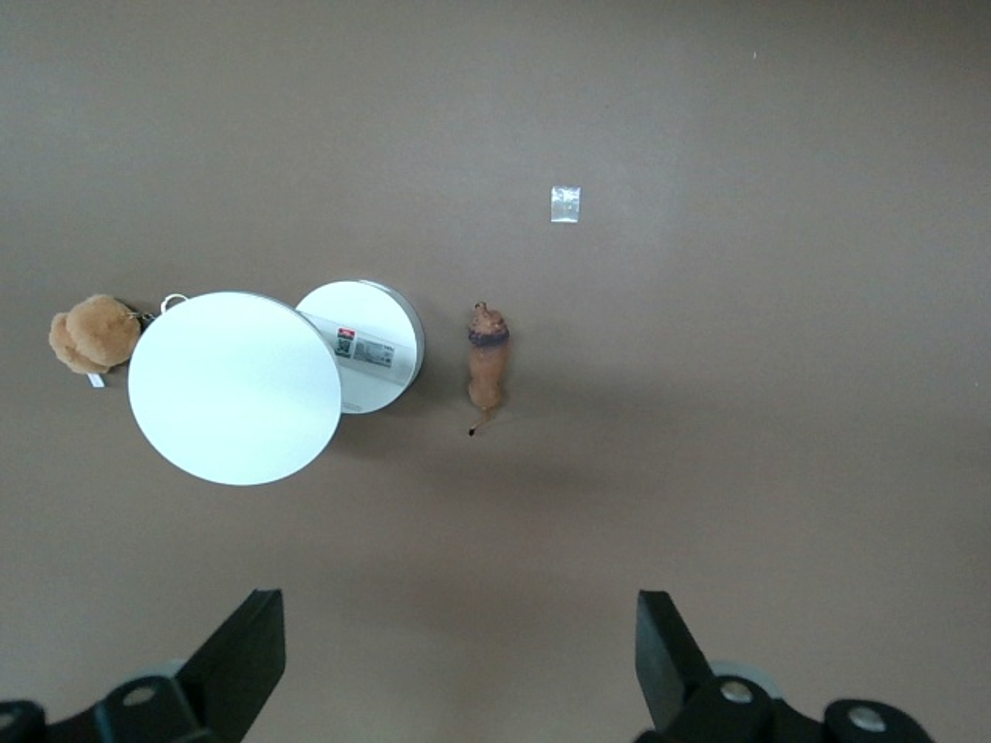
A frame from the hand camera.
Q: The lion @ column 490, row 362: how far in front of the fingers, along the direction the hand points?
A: 34.8 cm
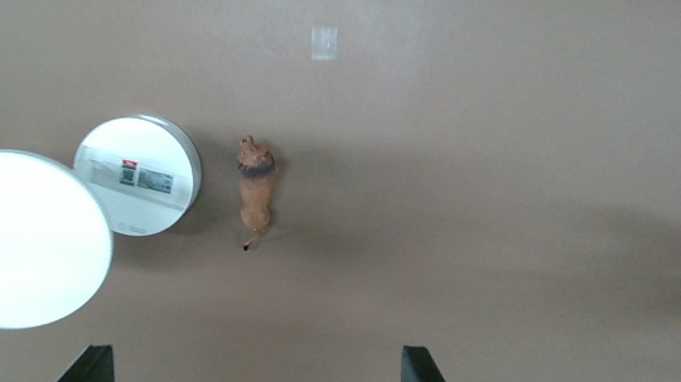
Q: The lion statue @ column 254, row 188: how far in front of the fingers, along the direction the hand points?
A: 28.6 cm
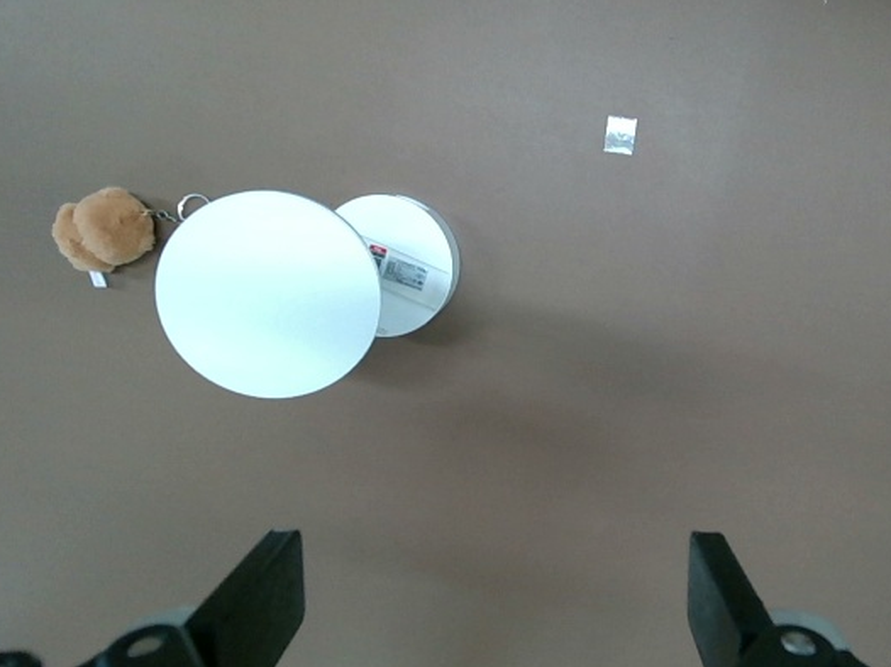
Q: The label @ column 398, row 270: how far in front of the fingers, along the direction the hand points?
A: 38.5 cm
